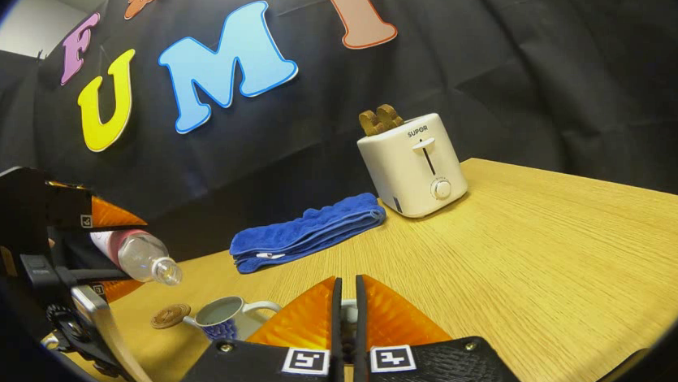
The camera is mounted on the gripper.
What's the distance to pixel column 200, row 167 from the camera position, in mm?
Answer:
I'd say 625 mm.
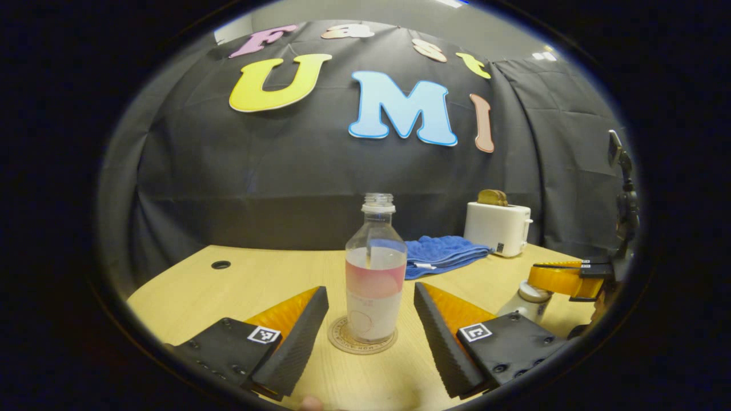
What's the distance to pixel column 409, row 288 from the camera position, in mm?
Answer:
I'd say 339 mm.
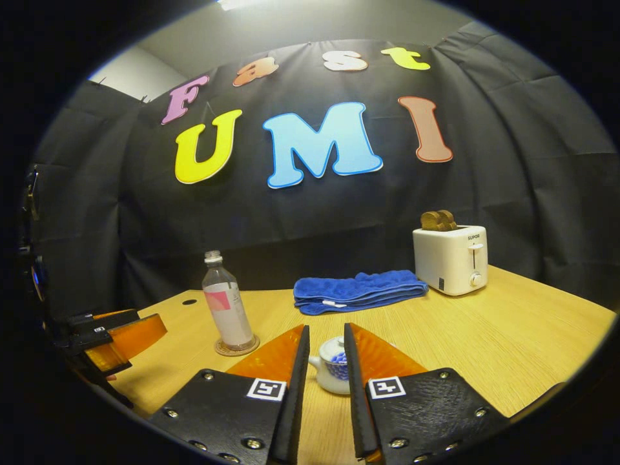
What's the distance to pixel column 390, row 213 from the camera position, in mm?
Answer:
I'd say 616 mm.
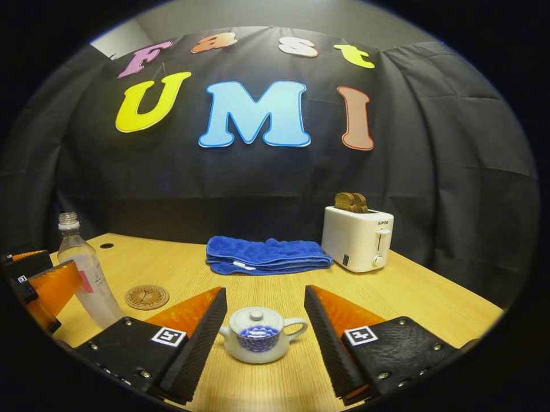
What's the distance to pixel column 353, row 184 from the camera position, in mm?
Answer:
I'd say 644 mm.
